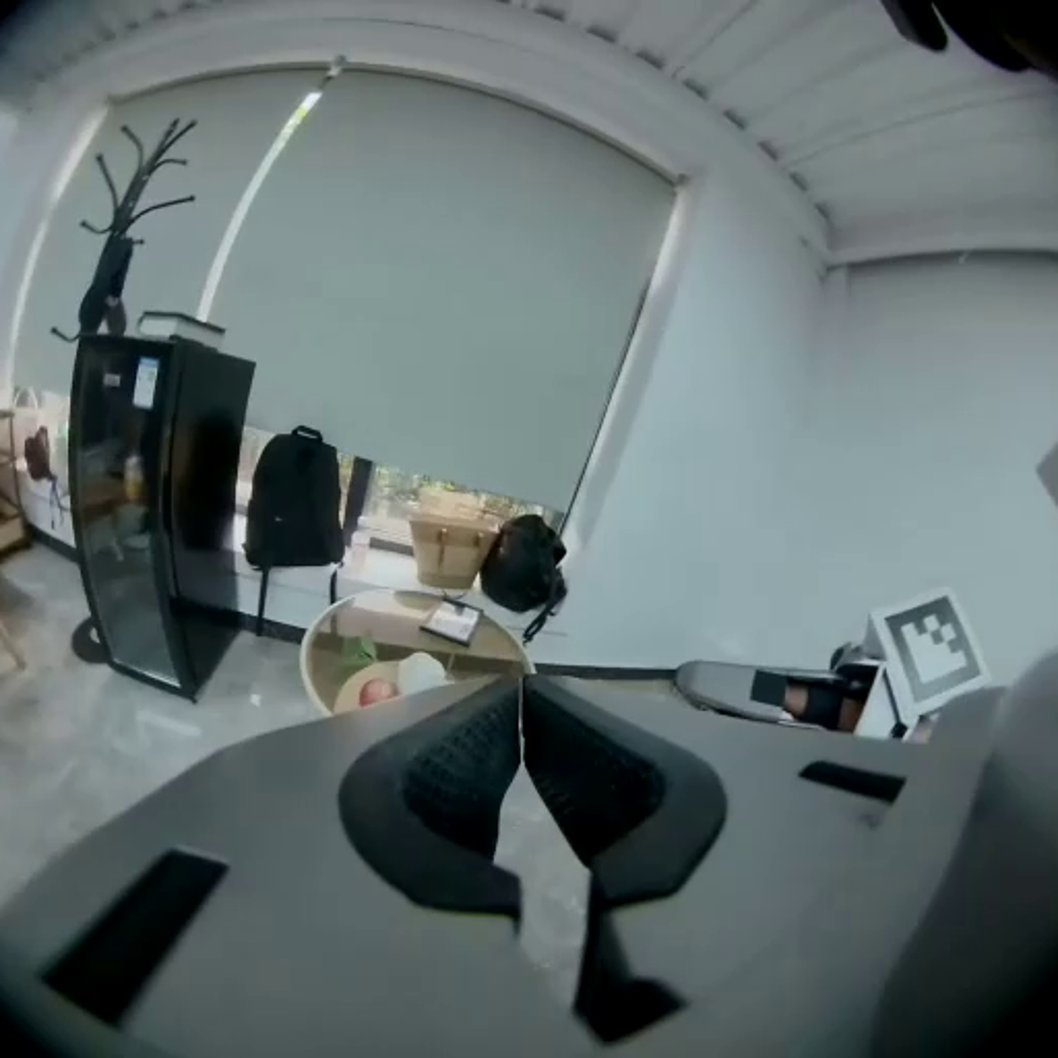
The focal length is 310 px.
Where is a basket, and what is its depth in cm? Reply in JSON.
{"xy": [449, 548], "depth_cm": 123.9}
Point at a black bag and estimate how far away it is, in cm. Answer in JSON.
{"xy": [294, 523], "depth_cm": 101.1}
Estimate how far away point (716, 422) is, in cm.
127.8
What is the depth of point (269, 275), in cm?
86.5
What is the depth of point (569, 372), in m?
1.305
